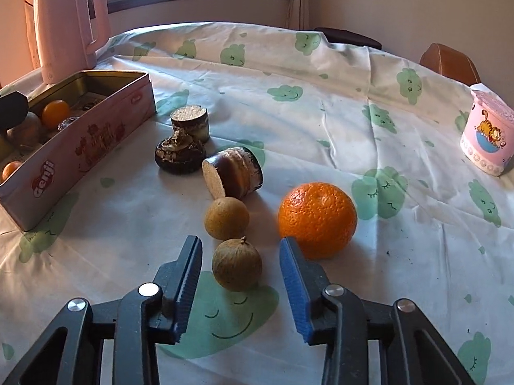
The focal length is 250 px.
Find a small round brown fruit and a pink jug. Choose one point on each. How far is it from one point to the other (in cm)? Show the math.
Small round brown fruit: pixel (237, 265), depth: about 11.4 cm
Pink jug: pixel (66, 44), depth: about 35.6 cm
Difference in the image plane: about 46.5 cm
Depth difference = 35.6 - 11.4 = 24.2 cm
Distance = sqrt(difference in the image plane^2 + depth difference^2) = sqrt(46.5^2 + 24.2^2) = 52.4 cm
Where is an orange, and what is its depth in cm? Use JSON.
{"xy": [317, 214], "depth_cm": 12.3}
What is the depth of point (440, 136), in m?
0.249
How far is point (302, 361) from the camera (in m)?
0.093
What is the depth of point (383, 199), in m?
0.167
